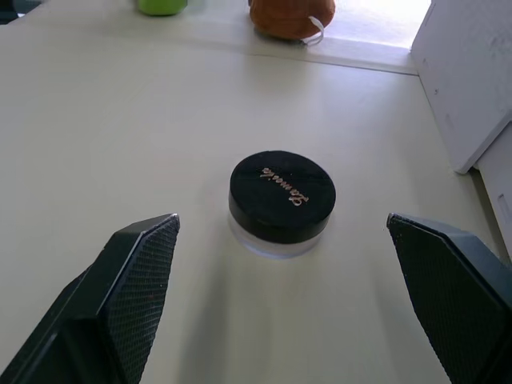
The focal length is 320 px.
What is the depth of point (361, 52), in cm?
32.7
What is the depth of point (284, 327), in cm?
13.2
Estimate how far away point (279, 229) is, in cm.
14.2
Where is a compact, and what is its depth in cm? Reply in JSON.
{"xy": [282, 194], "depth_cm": 15.3}
